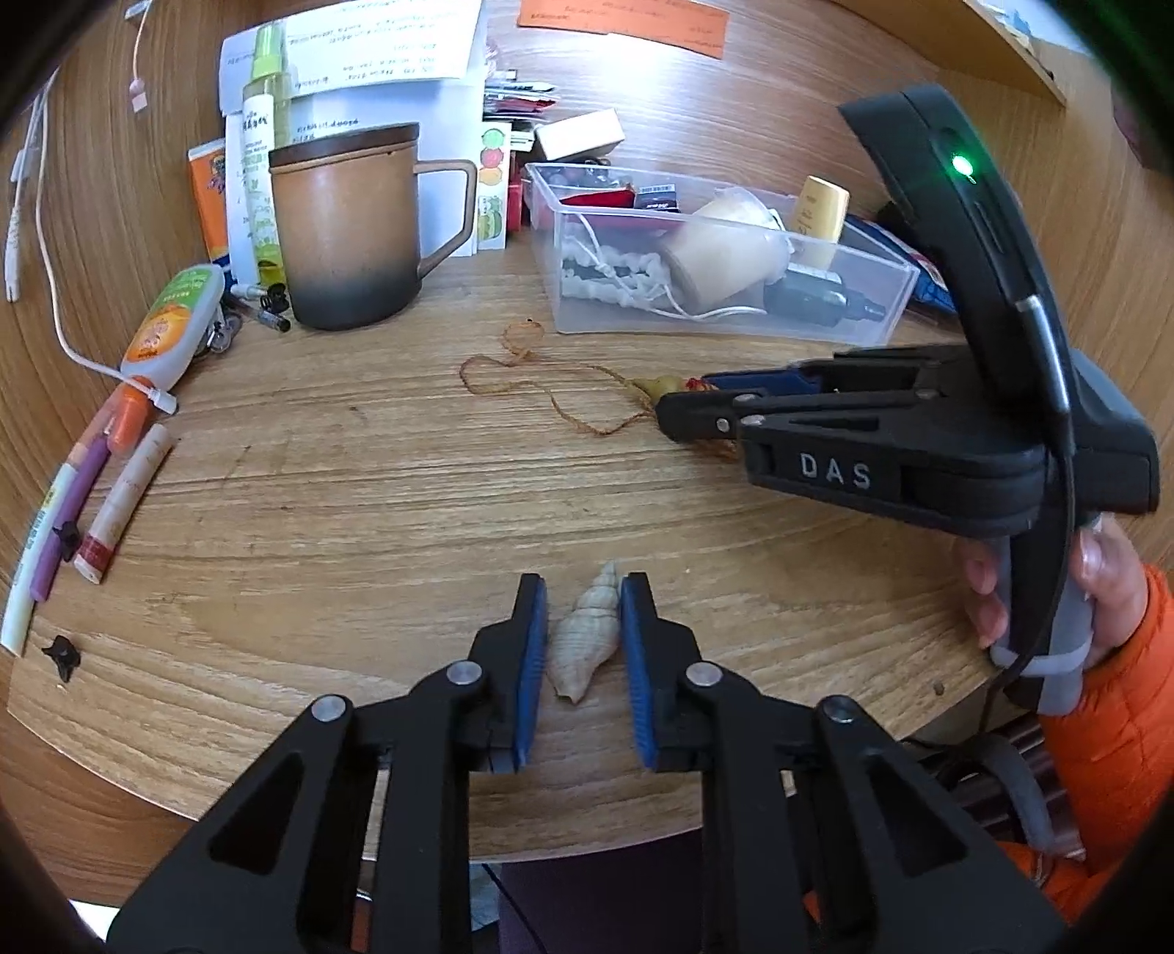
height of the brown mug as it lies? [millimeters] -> Its top is 110 millimeters up.
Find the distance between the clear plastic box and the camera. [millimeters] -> Approximately 214 millimeters.
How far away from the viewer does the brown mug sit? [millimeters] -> Depth: 173 millimeters.
